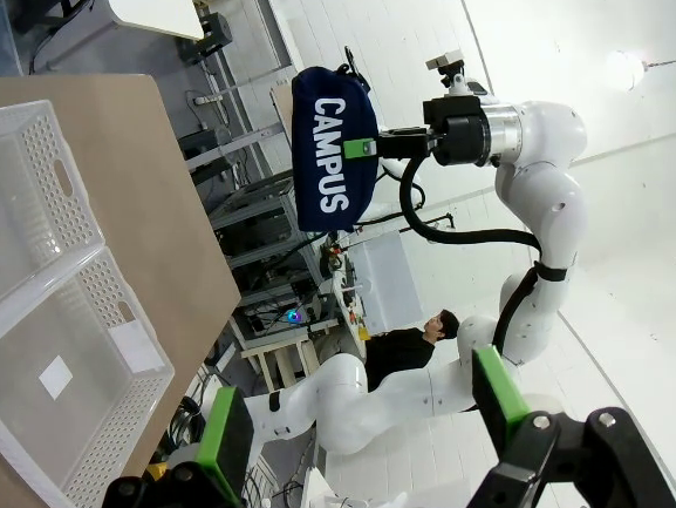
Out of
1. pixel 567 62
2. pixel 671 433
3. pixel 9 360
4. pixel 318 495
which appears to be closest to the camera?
pixel 9 360

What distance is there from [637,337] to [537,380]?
0.896 m

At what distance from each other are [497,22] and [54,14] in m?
3.298

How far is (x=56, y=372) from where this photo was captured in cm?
46.5

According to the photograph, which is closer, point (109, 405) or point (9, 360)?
point (9, 360)

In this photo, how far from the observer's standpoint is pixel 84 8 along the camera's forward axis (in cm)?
162.0

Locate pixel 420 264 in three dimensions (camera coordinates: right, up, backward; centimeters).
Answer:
(76.5, -9.8, -391.3)

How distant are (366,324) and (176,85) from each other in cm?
210.4

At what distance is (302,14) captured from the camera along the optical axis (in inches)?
128.07

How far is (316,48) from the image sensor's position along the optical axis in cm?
336.2

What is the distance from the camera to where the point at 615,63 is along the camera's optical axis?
295.3 centimetres

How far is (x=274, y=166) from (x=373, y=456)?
2620 mm

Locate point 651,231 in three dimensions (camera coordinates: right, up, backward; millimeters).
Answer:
(3310, 238, -3625)

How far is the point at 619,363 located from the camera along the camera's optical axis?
8.294 feet

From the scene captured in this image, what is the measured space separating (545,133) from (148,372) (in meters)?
0.669

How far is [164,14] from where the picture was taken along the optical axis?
3.163 ft

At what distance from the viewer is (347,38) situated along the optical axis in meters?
3.310

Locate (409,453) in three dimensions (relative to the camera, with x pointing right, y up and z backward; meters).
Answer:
(0.496, -1.380, -2.702)

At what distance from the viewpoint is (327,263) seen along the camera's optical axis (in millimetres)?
2457

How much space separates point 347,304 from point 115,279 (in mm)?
2150

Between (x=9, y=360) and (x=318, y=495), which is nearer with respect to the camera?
(x=9, y=360)

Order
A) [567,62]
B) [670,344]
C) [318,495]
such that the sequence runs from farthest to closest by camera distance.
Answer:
[567,62], [670,344], [318,495]

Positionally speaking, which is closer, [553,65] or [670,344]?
[670,344]
